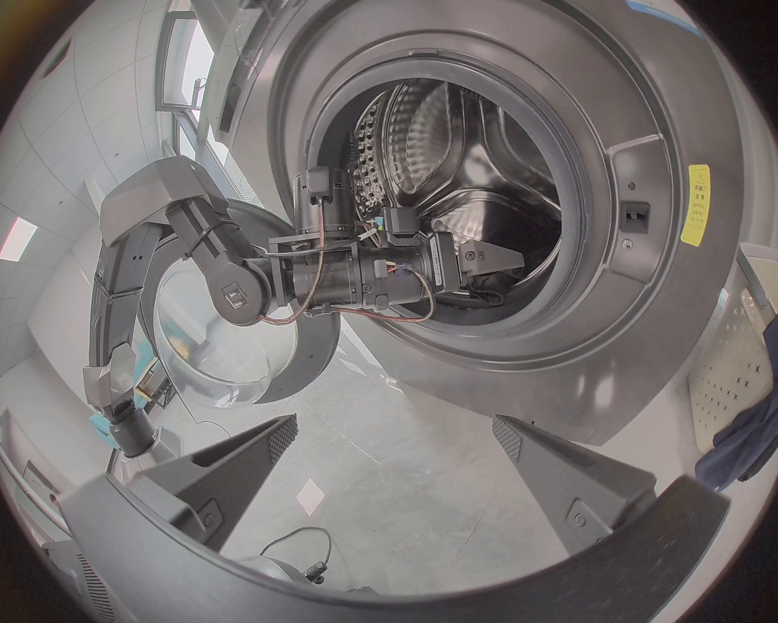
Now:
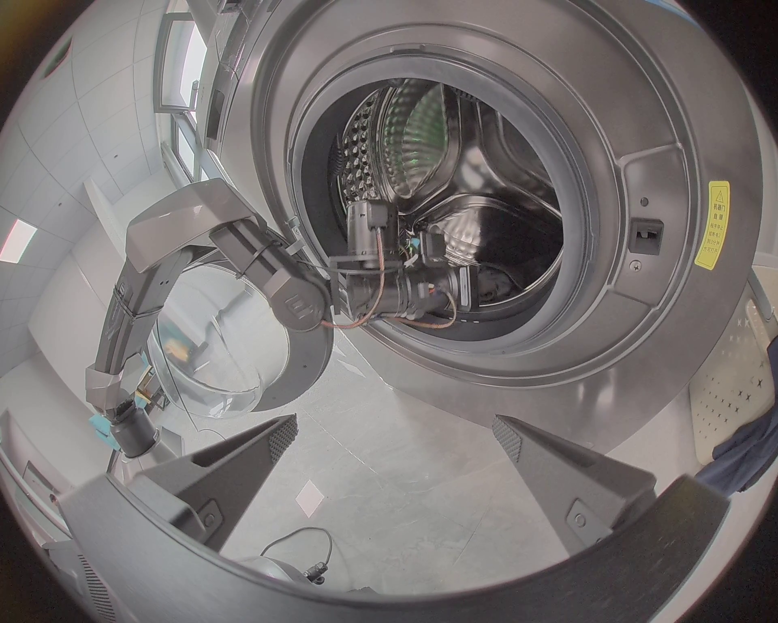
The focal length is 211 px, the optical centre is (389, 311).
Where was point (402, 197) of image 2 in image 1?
[407, 193]
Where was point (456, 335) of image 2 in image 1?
[461, 321]
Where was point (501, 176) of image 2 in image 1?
[503, 172]
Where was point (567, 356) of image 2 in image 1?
[568, 336]
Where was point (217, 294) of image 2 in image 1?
hidden
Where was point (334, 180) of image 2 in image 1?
[345, 173]
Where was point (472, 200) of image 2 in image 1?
[474, 195]
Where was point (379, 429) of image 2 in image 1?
[383, 421]
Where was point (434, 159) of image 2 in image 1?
[438, 156]
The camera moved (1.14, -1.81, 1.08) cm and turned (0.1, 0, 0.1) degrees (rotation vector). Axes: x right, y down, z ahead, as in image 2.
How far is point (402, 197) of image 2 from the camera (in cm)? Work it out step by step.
Same point in image 1: (407, 193)
Lens distortion: too large to triangulate
Depth ≈ 49.9 cm
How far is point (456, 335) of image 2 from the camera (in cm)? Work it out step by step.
Same point in image 1: (461, 321)
Lens distortion: small
With the camera's turn undone = (461, 321) rotated by (-0.1, 0, -0.1) degrees = (461, 321)
Disparity in y = 321 - 335 = -14 px
Pixels from centre = 321 - 311 = 10 px
Depth = (focal length · move down - pixels from centre · move ahead) / disparity = (211 · (-1.81) - 10 · 1.08) / (-14) = (-381.91 - 10.8) / (-14) = -392.71 / (-14) = 28.1 cm
